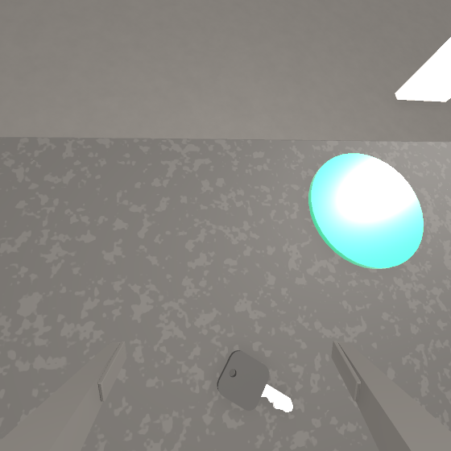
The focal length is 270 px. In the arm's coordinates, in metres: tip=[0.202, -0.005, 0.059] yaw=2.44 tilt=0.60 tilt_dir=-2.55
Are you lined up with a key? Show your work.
Key: at (249, 383)
Spot straight below the gripper: (208, 336)
Offset right in the image ≈ 0.021 m
Offset up in the image ≈ -0.024 m
Image right, in the arm's axes = (cos(yaw), sin(yaw)) = (cos(2.44), sin(2.44)) = (-0.764, 0.645)
Image up, in the arm's axes = (-sin(yaw), cos(yaw)) = (-0.645, -0.764)
Move = offset right × image right + offset up × image up = 0.021 × (-0.764, 0.645) + (-0.024) × (-0.645, -0.764) = (-0.001, 0.032) m
New position = tip + move = (0.202, -0.005) + (-0.001, 0.032) = (0.201, 0.027) m
Distance to move = √((-0.001)² + 0.032²) = 0.032 m
Lined up (within 0.02 m)? 0.032 ≥ 0.02, so no
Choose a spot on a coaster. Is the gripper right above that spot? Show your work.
Coaster: at (366, 211)
Spot straight below the gripper: (208, 336)
Offset right in the image ≈ 0.110 m
Offset up in the image ≈ 0.079 m
Image right, in the arm's axes = (cos(yaw), sin(yaw)) = (cos(2.44), sin(2.44)) = (-0.764, 0.645)
Image up, in the arm's axes = (-sin(yaw), cos(yaw)) = (-0.645, -0.764)
Move = offset right × image right + offset up × image up = 0.110 × (-0.764, 0.645) + 0.079 × (-0.645, -0.764) = (-0.135, 0.011) m
New position = tip + move = (0.202, -0.005) + (-0.135, 0.011) = (0.067, 0.006) m
Distance to move = √((-0.135)² + 0.011²) = 0.135 m
Lined up (within 0.02 m)? 0.135 ≥ 0.02, so no
